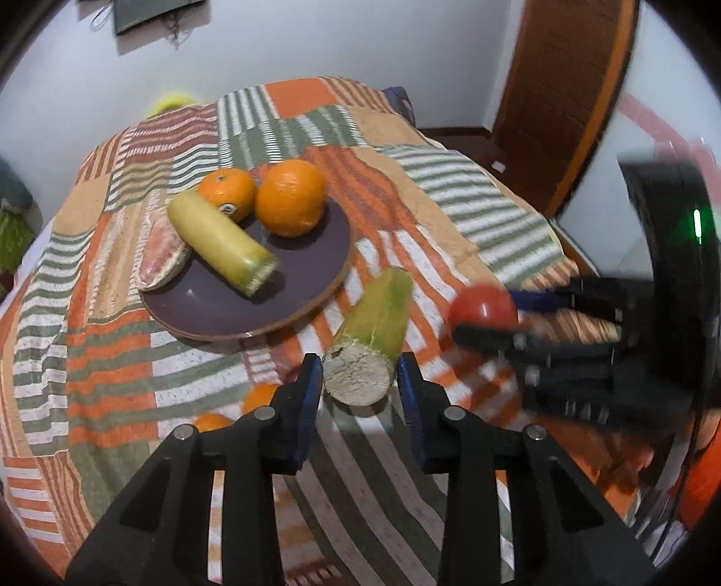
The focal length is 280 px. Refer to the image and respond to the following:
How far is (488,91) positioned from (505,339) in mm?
2208

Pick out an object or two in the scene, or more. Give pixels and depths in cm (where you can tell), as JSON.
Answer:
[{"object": "green-yellow cob", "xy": [374, 324], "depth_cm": 12.0}, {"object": "yellow cob", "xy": [221, 241], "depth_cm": 17.7}, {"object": "wooden door", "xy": [563, 89]}, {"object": "dark round plate", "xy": [306, 279], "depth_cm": 20.5}, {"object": "tomato", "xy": [481, 307], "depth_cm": 15.4}, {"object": "pink slice", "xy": [160, 257], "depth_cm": 17.8}]

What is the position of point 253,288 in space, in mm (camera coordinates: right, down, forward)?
(-72, -2, 176)

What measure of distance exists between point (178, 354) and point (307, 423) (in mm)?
144

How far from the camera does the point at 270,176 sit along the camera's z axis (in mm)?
196

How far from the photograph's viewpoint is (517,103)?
138.5 cm

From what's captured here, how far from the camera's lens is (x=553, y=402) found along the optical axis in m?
0.081

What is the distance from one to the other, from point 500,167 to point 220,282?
187.8cm

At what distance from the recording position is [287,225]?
20.5 cm

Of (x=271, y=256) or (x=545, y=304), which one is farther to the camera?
(x=271, y=256)

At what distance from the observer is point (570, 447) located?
0.444 feet

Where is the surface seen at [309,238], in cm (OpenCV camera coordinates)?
(-4.6, -4.5, 23.7)

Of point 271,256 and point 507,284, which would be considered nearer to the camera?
point 271,256

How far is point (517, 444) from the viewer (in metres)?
0.062

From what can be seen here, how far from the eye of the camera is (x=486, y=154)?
1612 mm

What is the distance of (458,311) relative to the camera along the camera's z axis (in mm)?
163

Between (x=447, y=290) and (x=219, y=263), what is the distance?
178 millimetres

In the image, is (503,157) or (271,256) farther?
(503,157)
